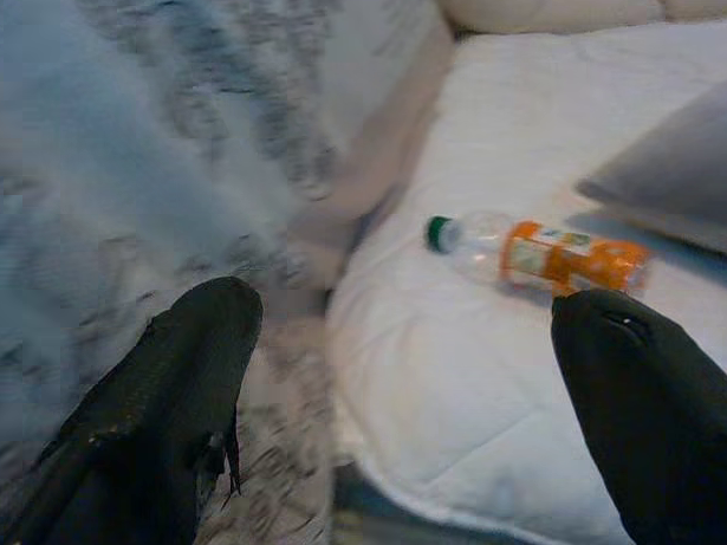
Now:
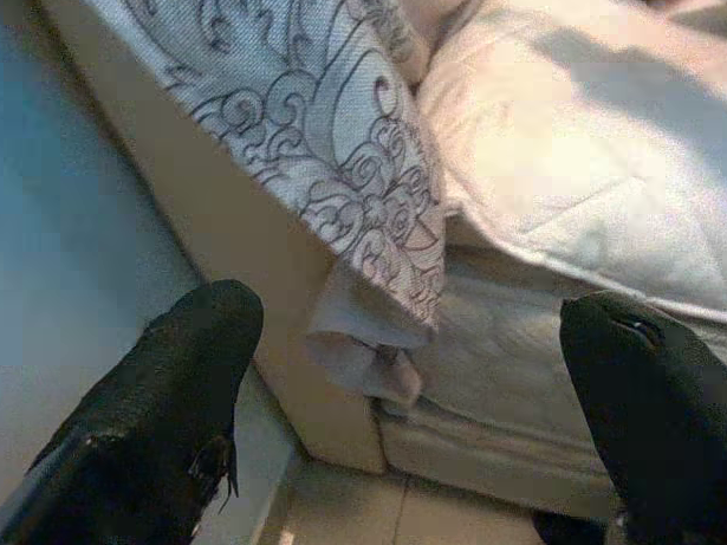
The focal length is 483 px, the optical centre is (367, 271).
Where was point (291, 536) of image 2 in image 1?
out of view
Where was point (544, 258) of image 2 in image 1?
[451, 512]
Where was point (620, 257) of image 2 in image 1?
[534, 505]
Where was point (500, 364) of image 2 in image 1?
out of view
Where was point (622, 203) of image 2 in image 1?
[530, 442]
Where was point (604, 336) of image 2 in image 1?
on the gripper
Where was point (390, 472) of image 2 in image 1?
out of view
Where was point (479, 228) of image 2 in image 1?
[376, 480]
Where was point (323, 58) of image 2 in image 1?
hidden
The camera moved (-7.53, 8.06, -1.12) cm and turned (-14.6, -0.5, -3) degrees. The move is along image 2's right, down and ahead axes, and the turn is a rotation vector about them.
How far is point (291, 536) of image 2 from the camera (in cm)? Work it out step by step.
Match in image 1: out of view, so can't triangulate
Estimated depth ≈ 75.9 cm
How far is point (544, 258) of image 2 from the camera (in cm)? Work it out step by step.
Match in image 1: (451, 512)
Lens distortion: small
Corrected for the turn = (451, 512) rotated by (14.6, 0.5, 3) degrees = (439, 377)
Disparity in y = 377 − 258 = 119 px
Pixels from centre = 377 − 271 = 106 px
Depth = (focal length × move down − pixels from centre × move ahead) ÷ disparity = (483 × 8.06 − 106 × (-1.12)) ÷ 119 = (3892.98 − (-118.72)) ÷ 119 = 4011.7 ÷ 119 = 33.7 cm
